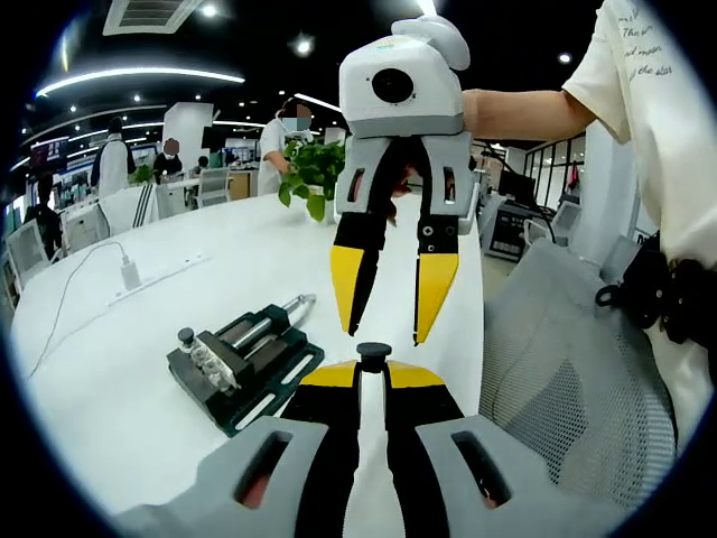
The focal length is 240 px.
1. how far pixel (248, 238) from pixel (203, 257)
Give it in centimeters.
16.3 cm
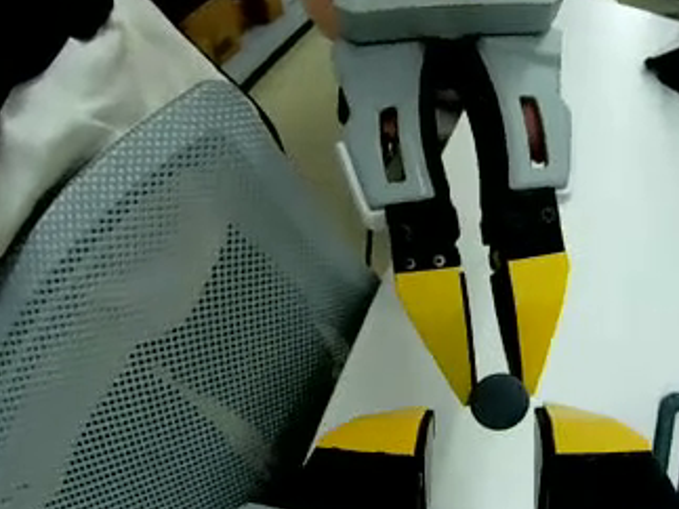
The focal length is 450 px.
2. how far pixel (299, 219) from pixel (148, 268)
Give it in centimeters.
8.8 cm
